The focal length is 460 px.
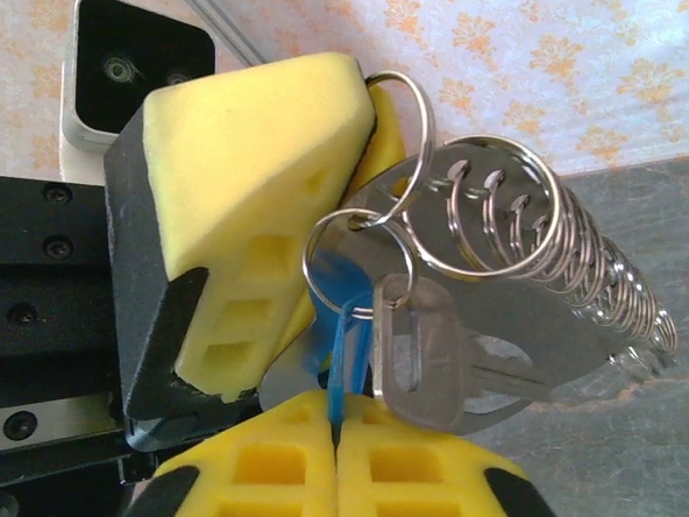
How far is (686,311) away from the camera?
1.243 ft

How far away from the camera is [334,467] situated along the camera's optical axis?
2.57 inches

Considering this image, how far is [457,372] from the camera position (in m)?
0.076

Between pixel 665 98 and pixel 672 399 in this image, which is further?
pixel 665 98

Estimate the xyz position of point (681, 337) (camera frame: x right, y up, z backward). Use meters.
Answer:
(0.272, -0.063, -0.368)

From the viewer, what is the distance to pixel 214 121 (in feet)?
0.224

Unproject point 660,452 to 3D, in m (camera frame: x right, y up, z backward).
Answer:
(0.226, -0.138, -0.327)

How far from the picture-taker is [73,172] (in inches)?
5.36

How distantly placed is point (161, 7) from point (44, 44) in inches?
6.94

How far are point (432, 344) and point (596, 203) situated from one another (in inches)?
21.18

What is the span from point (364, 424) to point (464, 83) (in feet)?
1.909

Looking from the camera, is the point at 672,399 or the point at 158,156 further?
the point at 672,399

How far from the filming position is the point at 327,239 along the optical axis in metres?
0.074

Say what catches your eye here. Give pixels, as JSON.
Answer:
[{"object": "flat metal plate", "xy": [546, 344]}, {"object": "small keyring", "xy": [360, 262]}, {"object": "blue key", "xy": [342, 323]}, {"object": "clear head cover", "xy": [420, 361]}]

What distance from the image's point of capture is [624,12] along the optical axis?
41.3 centimetres

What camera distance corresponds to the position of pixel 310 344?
0.092 m

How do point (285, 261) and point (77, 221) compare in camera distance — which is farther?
point (77, 221)
